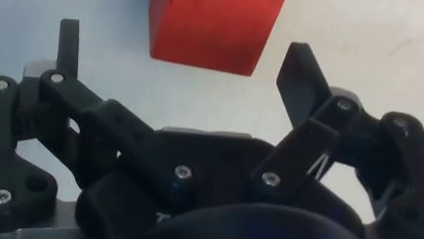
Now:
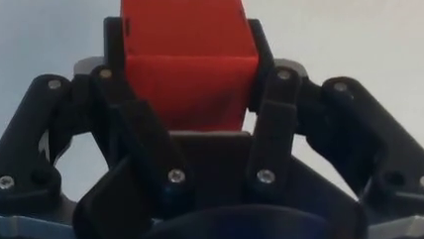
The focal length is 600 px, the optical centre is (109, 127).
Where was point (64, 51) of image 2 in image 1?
[145, 92]
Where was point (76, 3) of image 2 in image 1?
hidden
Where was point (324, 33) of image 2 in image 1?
out of view
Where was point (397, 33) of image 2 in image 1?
out of view
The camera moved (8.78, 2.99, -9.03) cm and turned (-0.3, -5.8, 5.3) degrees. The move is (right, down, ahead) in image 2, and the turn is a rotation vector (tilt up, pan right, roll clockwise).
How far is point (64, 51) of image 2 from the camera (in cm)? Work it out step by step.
Match in image 1: (145, 92)
Lens distortion: small
Without the rotation = (145, 92) rotated by (0.3, 5.8, -5.3) degrees = (203, 82)
Parallax in x = 203 - 64 = 139 px
Pixels from centre = 203 - 109 = 94 px
Depth = (focal length · move right - pixels from centre · move ahead) / parallax = (600 · 8.78 - 94 · (-9.03)) / 139 = (5268 - (-848.82)) / 139 = 6116.82 / 139 = 44.0 cm
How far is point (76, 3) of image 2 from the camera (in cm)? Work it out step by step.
Match in image 1: hidden, so can't triangulate
Depth ≈ 41.5 cm
